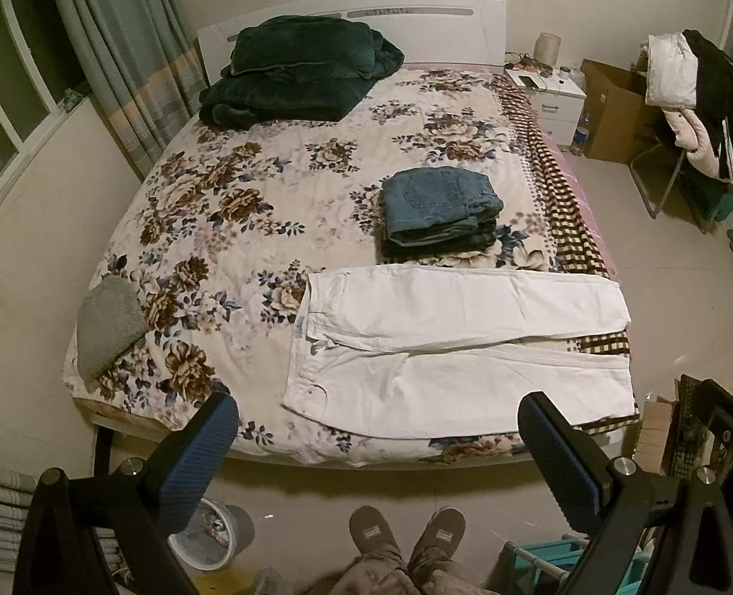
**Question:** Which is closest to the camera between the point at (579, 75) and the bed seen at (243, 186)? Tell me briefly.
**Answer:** Looks like the bed seen at (243, 186).

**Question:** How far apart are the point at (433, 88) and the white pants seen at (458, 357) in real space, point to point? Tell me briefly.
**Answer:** About 125.8 cm, straight-line.

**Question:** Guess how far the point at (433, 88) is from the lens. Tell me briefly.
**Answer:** The camera is 132.4 cm from the point at (433, 88).

